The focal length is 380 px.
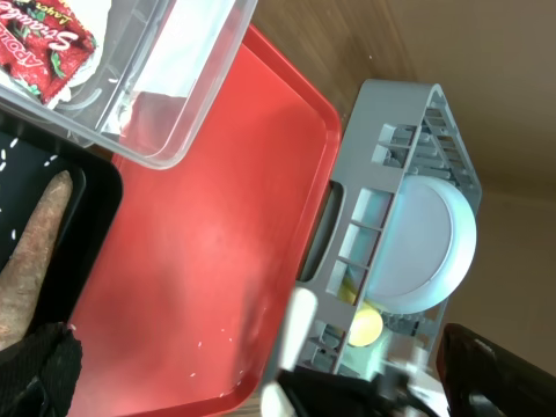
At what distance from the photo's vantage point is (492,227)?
38.41 inches

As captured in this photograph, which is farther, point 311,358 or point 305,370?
point 311,358

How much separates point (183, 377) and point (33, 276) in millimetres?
222

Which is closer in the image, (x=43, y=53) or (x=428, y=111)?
(x=43, y=53)

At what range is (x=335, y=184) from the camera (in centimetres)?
52.9

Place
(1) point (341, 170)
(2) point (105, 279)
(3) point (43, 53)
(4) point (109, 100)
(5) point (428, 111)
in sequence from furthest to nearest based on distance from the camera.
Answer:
(5) point (428, 111) > (1) point (341, 170) > (2) point (105, 279) > (4) point (109, 100) > (3) point (43, 53)

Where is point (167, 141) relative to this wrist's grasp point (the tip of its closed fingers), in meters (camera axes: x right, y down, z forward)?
(-0.060, -0.074, 0.126)

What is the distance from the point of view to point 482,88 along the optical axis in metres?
0.65

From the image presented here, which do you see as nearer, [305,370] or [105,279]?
[105,279]

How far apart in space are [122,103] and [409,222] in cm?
34.8

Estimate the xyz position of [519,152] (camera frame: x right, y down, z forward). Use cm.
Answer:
(49.2, -11.5, 78.7)

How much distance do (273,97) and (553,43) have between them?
15.67 inches

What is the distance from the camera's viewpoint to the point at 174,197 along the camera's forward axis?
13.48 inches

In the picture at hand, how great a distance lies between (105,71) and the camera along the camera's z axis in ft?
0.87

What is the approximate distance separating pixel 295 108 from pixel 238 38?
0.742 feet

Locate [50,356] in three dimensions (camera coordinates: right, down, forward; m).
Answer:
(-0.051, 0.033, 0.080)

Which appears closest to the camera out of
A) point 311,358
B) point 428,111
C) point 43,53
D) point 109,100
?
point 43,53

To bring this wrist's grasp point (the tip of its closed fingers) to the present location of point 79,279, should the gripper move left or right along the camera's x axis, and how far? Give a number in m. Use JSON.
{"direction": "left", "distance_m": 0.134}

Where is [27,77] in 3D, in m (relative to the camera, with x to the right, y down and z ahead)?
(-0.146, -0.077, 0.210)

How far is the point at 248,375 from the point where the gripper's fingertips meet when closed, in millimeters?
437

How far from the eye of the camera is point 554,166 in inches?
31.10

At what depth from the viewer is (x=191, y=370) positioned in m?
0.41

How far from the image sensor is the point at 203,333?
41.2 cm

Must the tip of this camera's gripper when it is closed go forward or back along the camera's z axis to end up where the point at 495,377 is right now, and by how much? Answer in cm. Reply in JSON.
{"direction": "back", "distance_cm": 2.1}

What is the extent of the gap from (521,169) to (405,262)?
572 millimetres

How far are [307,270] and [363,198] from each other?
0.12 m

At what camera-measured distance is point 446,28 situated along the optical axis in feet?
1.83
